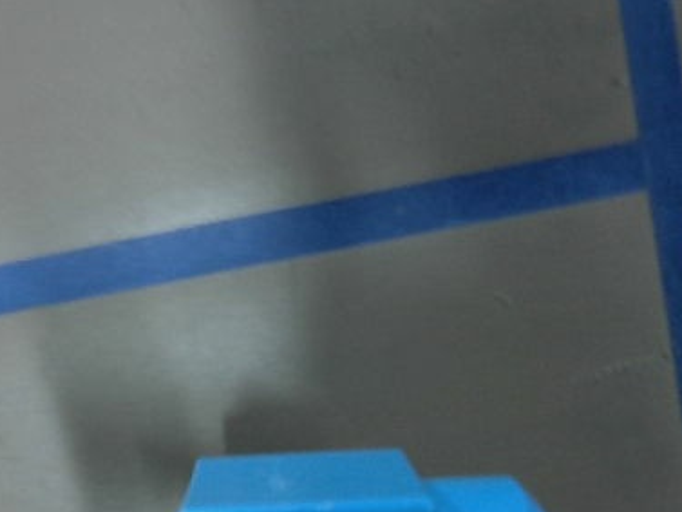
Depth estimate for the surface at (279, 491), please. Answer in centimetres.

~12.6 centimetres

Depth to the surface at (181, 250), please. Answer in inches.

~6.6 inches

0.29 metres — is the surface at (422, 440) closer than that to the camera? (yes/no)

yes

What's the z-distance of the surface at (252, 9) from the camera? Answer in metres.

~0.166 metres

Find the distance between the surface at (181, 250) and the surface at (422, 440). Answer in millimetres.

~62 millimetres

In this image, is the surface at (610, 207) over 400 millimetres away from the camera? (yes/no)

no

